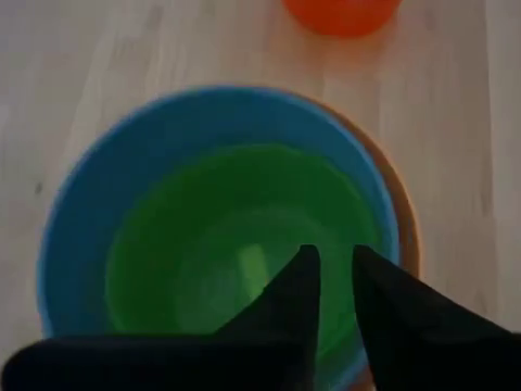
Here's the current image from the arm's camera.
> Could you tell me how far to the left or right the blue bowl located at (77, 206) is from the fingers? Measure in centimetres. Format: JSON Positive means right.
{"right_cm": -11.3}
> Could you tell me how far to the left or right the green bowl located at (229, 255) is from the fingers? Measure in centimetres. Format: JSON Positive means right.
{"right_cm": -5.8}
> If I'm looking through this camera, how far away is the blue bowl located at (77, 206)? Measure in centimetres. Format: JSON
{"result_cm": 15.7}
